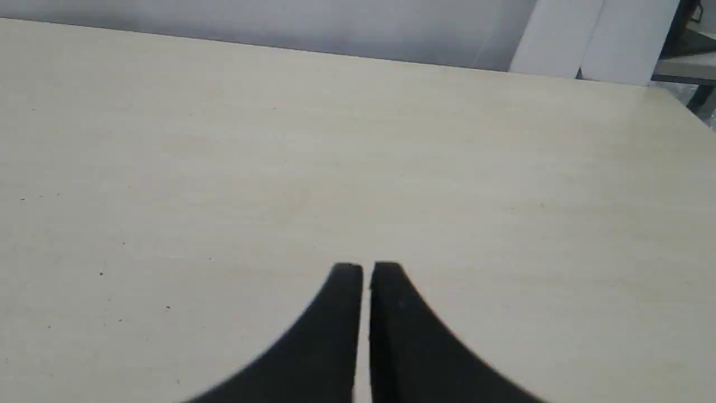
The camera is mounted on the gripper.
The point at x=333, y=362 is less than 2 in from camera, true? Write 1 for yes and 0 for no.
0
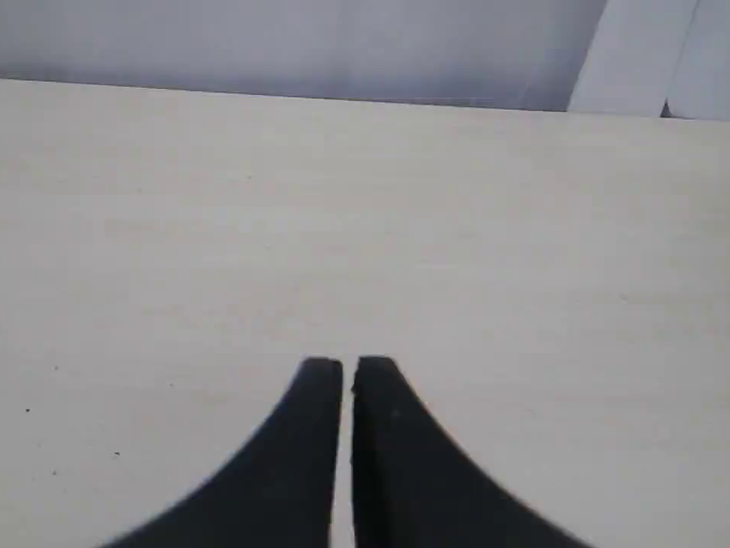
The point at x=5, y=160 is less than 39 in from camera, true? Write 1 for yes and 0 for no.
1
